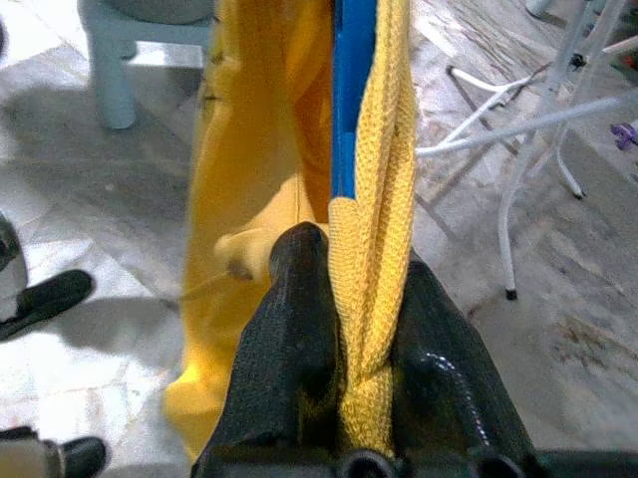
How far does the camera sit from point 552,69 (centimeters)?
About 75 cm.
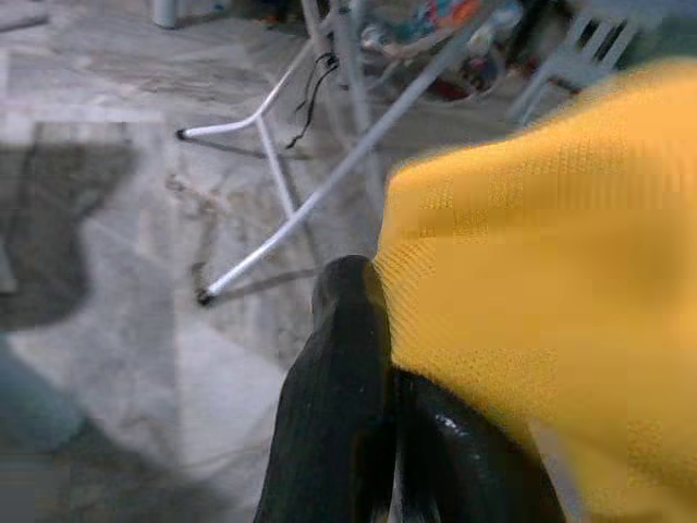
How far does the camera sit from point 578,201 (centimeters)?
About 7 cm.
